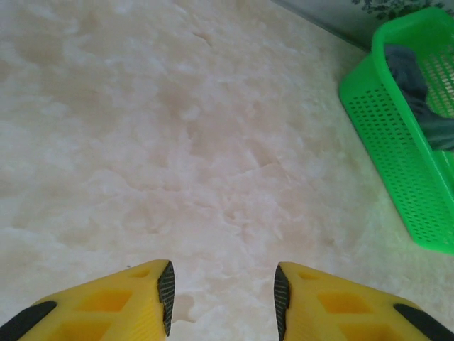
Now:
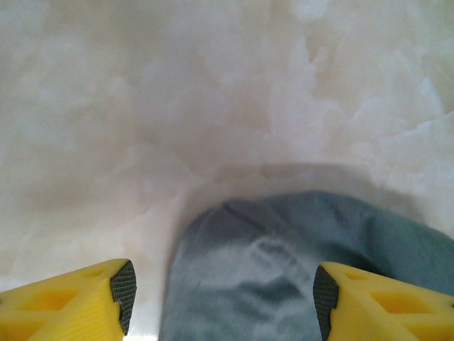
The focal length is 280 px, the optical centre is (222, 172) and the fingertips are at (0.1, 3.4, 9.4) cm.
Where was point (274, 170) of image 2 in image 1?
[171, 187]
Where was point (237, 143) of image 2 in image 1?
[151, 173]
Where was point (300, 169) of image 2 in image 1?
[184, 188]
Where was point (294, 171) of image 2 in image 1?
[181, 188]
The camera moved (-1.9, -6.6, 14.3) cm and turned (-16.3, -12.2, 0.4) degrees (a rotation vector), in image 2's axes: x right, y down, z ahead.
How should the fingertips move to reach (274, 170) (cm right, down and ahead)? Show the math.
In image 1: (171, 187)
Lens distortion: small
With the camera's turn undone = (171, 187) rotated by (16.3, 12.2, -0.4) degrees = (231, 106)
Shift in y = 106 − 170 = -64 px
Pixels from centre = 106 − 172 = -66 px
Depth = (focal length × move down − pixels from centre × move ahead) ÷ shift = (280 × (-6.6) − (-66) × 14.3) ÷ (-64) = (-1848 − (-943.8)) ÷ (-64) = -904.2 ÷ (-64) = 14.1 cm
Right of the camera = (x − centre x) × depth ÷ focal length = (274 − 222) × 14.1 ÷ 280 = 2.6 cm
Down from the camera = (y − centre y) × depth ÷ focal length = (170 − 172) × 14.1 ÷ 280 = -0.1 cm
Offset = (right, down, depth) − fingertips = (2.6, -0.1, 14.1) − (0.1, 3.4, 9.4) = (2.5, -3.5, 4.7) cm
Between the fingers? no
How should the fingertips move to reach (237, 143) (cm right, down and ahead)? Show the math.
In image 1: (151, 173)
Lens distortion: small
With the camera's turn undone = (151, 173) rotated by (16.3, 12.2, -0.4) degrees = (211, 92)
Shift in y = 92 − 143 = -51 px
Pixels from centre = 92 − 172 = -80 px
Depth = (focal length × move down − pixels from centre × move ahead) ÷ shift = (280 × (-6.6) − (-80) × 14.3) ÷ (-51) = (-1848 − (-1144)) ÷ (-51) = -704 ÷ (-51) = 13.8 cm
Right of the camera = (x − centre x) × depth ÷ focal length = (237 − 222) × 13.8 ÷ 280 = 0.7 cm
Down from the camera = (y − centre y) × depth ÷ focal length = (143 − 172) × 13.8 ÷ 280 = -1.4 cm
Offset = (right, down, depth) − fingertips = (0.7, -1.4, 13.8) − (0.1, 3.4, 9.4) = (0.6, -4.8, 4.4) cm
Between the fingers? no
